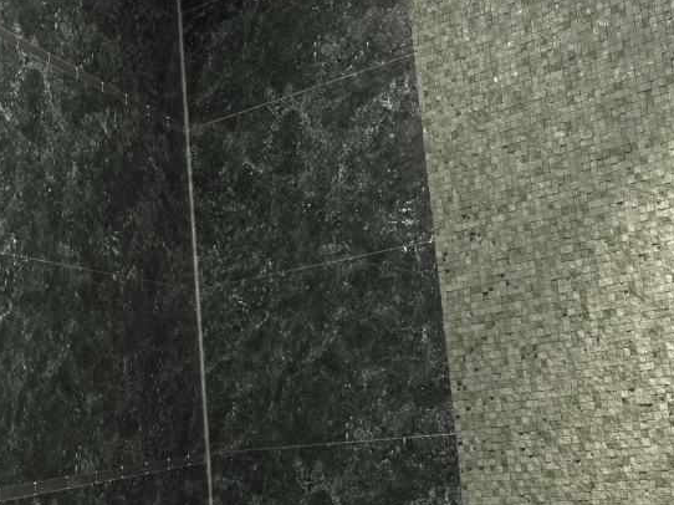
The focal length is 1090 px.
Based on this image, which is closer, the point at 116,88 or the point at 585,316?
the point at 585,316

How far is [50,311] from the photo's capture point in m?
2.89

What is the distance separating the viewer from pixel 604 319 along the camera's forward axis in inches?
107

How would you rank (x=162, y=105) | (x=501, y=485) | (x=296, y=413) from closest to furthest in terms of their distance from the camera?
(x=501, y=485) → (x=296, y=413) → (x=162, y=105)

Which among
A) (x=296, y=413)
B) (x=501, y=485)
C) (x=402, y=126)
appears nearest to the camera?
(x=501, y=485)

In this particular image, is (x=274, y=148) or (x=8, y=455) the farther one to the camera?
(x=274, y=148)

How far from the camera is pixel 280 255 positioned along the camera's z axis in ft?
11.6

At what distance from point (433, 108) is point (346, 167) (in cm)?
37

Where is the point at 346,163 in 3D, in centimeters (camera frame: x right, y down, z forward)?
(3, -27, 336)

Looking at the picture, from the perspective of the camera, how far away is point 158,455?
3.38 meters

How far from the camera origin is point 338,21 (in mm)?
3412

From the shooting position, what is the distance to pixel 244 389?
11.9 ft

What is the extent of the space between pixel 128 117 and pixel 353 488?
1331mm

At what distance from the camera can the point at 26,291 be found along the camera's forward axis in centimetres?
280

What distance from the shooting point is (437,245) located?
311 cm

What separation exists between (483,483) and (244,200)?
1.28 metres

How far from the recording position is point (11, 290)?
274 centimetres

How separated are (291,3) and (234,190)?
651mm

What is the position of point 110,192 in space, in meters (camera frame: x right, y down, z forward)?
(-0.66, -0.18, 3.28)

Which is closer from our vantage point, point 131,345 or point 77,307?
point 77,307

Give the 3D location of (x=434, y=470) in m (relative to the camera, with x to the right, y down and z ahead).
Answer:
(0.28, 0.62, 3.08)

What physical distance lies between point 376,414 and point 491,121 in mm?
933

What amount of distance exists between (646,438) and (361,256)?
3.48 feet
